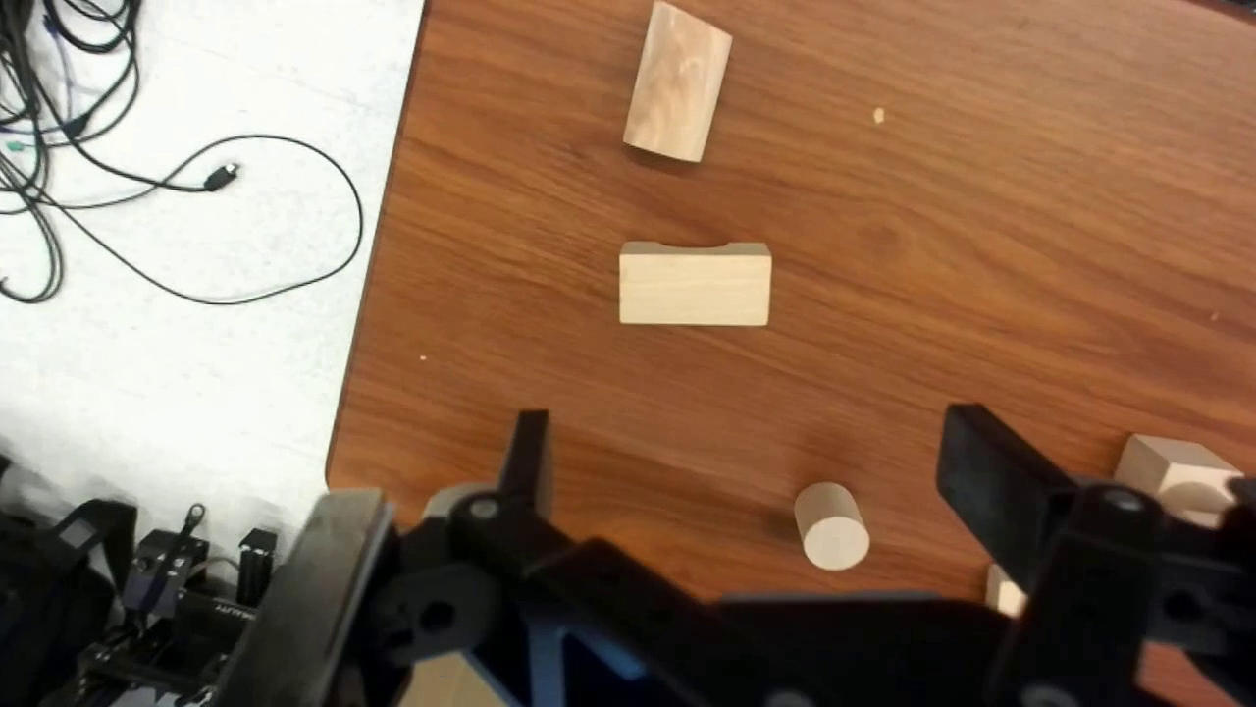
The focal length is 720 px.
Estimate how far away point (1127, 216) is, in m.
0.295
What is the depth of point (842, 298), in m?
0.317
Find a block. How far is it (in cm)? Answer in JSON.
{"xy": [687, 47], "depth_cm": 26.0}
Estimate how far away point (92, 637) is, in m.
1.467
